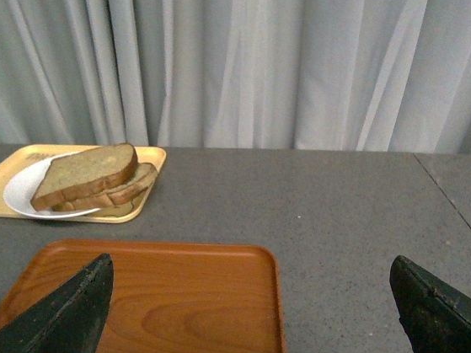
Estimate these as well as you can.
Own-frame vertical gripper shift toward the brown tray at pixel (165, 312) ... down
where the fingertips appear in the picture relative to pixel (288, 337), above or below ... above
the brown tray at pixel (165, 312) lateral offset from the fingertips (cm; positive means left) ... +7.3
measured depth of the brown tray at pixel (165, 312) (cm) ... 36.4
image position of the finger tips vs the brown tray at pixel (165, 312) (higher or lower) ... higher
